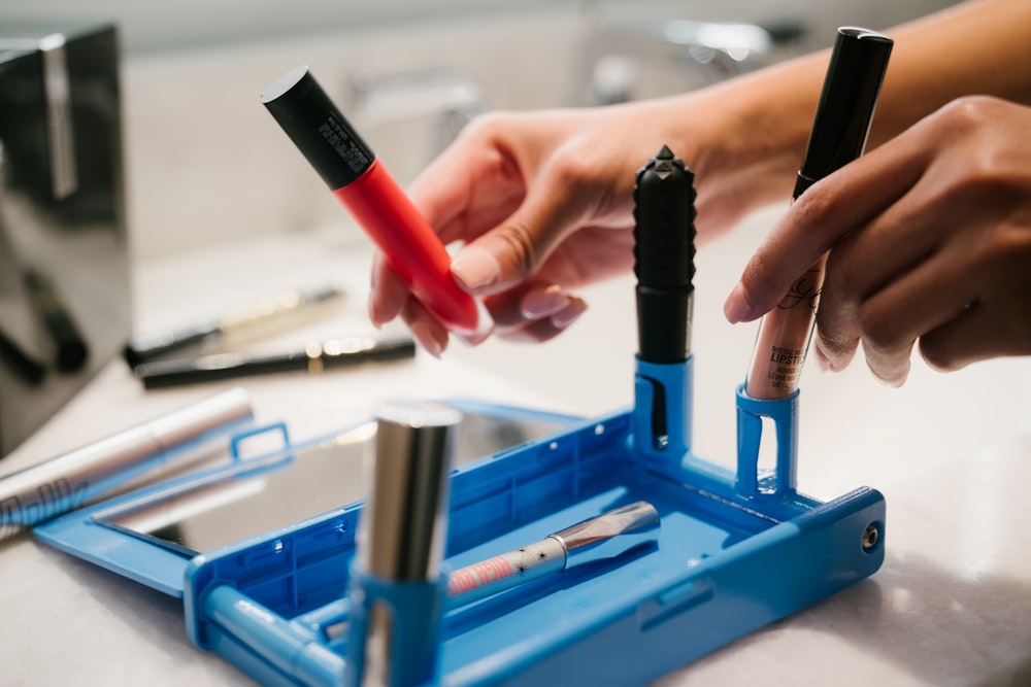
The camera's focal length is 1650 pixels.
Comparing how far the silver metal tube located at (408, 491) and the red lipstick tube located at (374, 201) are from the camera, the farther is the red lipstick tube.
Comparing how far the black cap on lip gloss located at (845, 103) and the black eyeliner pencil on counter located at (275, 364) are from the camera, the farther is the black eyeliner pencil on counter.
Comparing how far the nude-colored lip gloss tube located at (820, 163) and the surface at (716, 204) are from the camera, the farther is the surface at (716, 204).
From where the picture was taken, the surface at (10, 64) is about 0.598 m away.
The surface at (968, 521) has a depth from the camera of 0.526 m.
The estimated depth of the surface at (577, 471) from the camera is 0.535 m.
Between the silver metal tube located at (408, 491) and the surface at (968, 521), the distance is 0.231 m.
